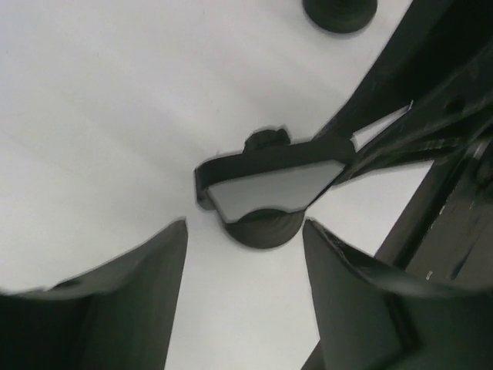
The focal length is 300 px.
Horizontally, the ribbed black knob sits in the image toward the right.
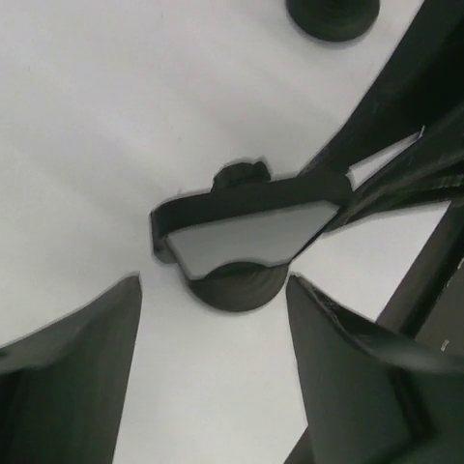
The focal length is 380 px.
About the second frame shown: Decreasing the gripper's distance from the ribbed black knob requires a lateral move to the right.
